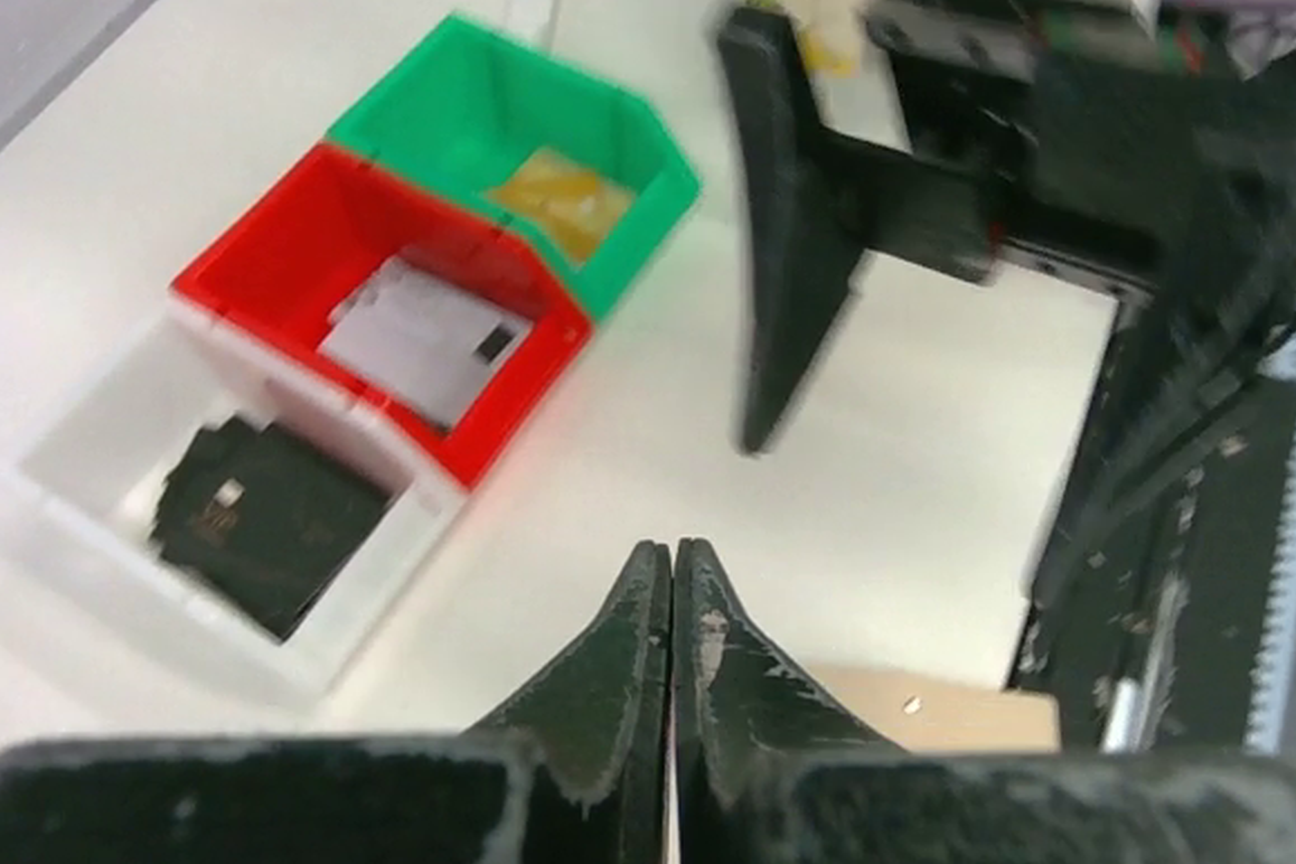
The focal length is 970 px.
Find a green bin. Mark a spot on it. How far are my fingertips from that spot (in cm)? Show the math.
Where the fingertips would meet: pixel (674, 561), depth: about 14.9 cm
Green bin: pixel (477, 99), depth: about 61.6 cm
Forward = object depth - fingertip depth = 61.6 - 14.9 = 46.7 cm
Right of the fingertips: about -13.1 cm
Down from the fingertips: about -23.6 cm
Distance = sqrt(forward^2 + right^2 + down^2) = sqrt(46.7^2 + (-13.1)^2 + (-23.6)^2) = 53.9 cm
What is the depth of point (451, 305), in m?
0.560
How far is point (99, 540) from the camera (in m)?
0.430
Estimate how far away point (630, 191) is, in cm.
61.6
